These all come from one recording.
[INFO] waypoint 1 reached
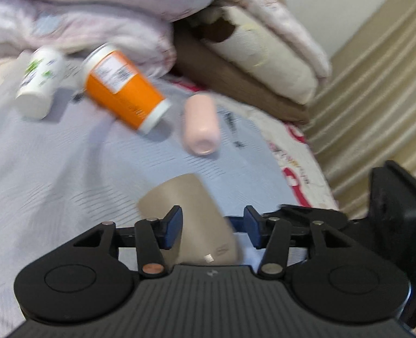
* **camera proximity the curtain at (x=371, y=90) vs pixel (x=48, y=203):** pixel (x=48, y=203)
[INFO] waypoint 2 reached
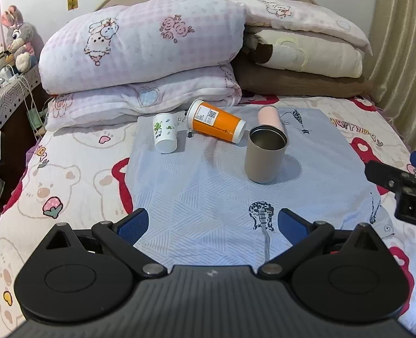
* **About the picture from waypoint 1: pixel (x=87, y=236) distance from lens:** 7.9 cm
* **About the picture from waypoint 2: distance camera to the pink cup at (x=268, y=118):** 47.9 cm
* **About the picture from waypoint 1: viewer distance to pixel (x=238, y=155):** 40.6 cm
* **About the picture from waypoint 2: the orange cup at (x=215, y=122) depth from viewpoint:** 46.6 cm
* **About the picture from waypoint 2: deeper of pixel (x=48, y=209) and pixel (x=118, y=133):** pixel (x=118, y=133)
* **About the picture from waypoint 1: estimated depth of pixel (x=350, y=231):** 13.2 cm
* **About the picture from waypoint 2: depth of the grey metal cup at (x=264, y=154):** 34.7 cm
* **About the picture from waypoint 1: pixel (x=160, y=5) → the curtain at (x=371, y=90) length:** 116.7 cm
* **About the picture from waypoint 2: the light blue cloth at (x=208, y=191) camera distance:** 40.6 cm
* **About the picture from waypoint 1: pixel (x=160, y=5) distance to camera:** 26.8 cm
